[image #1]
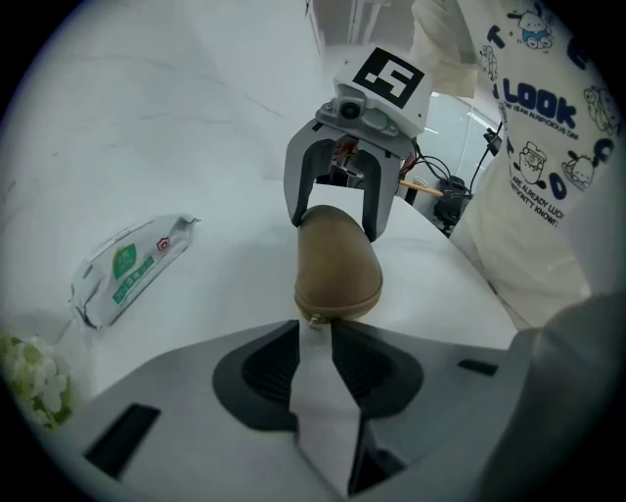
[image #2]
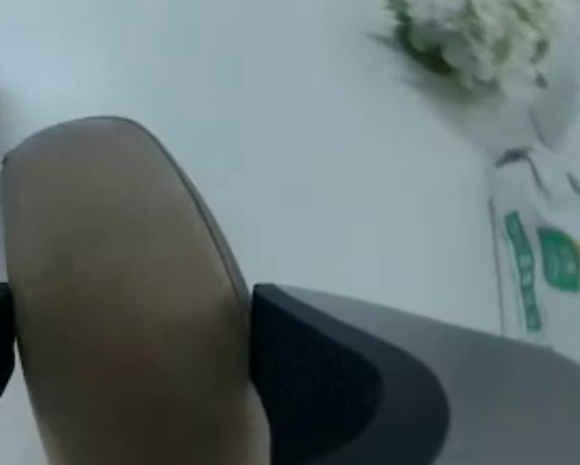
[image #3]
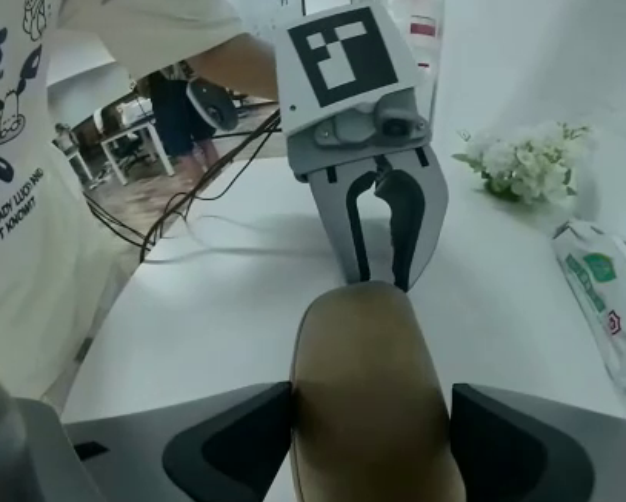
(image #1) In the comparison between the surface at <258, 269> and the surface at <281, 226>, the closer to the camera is the surface at <258, 269>.
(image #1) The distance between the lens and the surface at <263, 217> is 0.272 metres.
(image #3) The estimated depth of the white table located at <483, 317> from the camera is 0.150 metres.
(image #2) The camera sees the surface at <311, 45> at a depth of 0.227 metres.
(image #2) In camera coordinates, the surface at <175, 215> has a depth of 0.091 metres.
